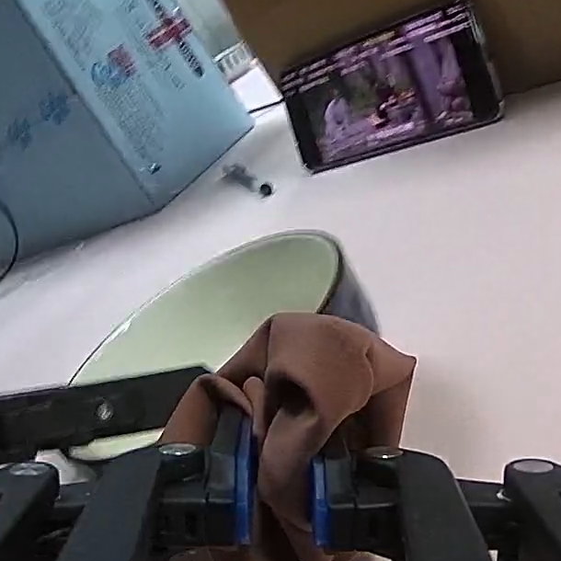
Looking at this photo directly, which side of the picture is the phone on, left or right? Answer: Right
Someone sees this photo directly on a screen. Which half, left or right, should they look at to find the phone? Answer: Right
